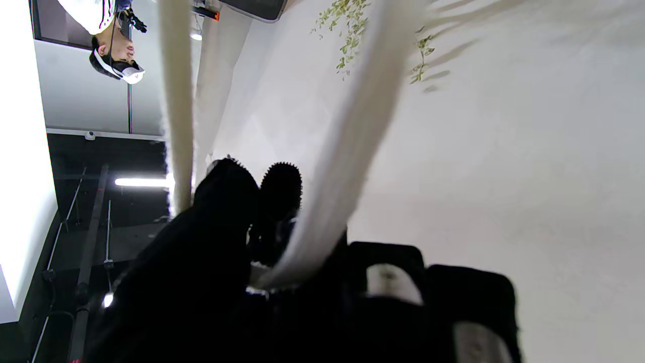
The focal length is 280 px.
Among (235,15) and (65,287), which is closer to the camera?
(235,15)

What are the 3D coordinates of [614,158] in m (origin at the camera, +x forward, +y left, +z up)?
(0.220, -0.246, 0.031)

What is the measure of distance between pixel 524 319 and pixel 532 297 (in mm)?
22

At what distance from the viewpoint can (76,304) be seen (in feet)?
9.778

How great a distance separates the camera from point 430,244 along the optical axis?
12.60 inches

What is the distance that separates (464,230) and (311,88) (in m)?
0.365

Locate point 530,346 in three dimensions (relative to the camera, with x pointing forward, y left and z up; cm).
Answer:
(24.7, -19.9, -13.7)

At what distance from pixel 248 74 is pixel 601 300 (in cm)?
74.8

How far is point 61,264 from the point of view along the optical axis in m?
3.066

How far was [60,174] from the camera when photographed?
136.48 inches

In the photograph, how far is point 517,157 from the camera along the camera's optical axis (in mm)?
267

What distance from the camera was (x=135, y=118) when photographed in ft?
12.077

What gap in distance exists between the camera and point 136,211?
3.635 meters

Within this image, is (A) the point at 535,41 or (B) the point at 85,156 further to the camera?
(B) the point at 85,156

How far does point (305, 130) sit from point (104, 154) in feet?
14.160

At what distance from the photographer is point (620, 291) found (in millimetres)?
210

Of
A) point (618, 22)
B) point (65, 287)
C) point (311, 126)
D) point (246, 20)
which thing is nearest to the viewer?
point (618, 22)
